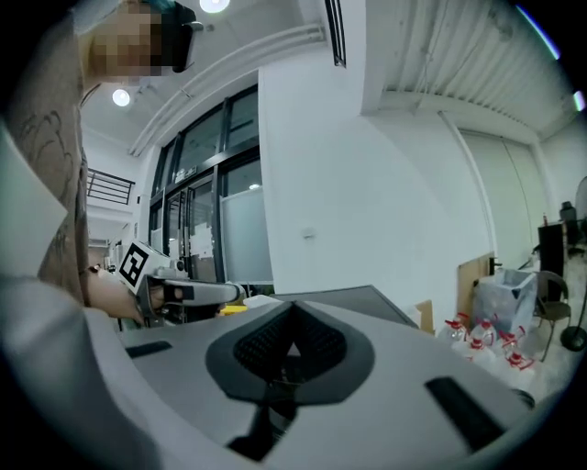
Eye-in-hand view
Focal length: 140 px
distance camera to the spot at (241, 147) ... 1.78 m
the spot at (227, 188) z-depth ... 2.04 m
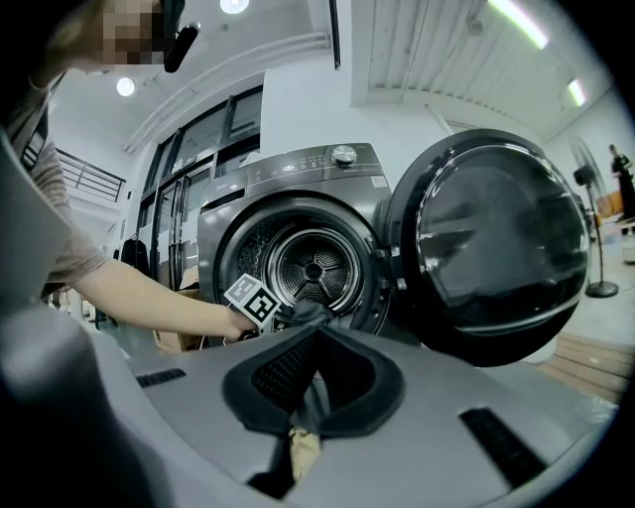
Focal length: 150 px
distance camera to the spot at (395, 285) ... 0.29 m
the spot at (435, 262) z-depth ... 0.20 m
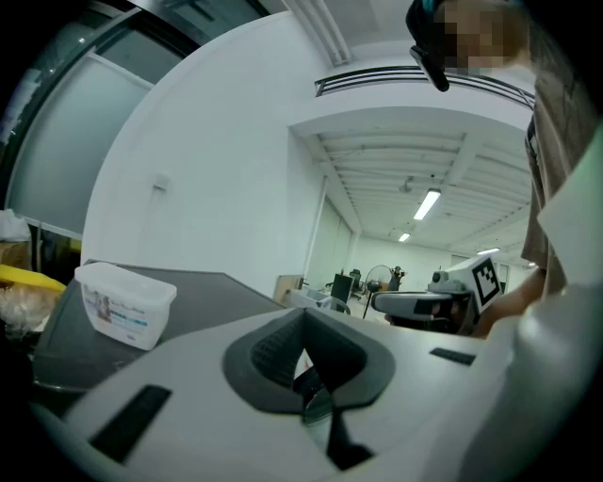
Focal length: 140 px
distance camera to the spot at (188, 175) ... 0.71 m
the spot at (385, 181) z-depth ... 2.20 m
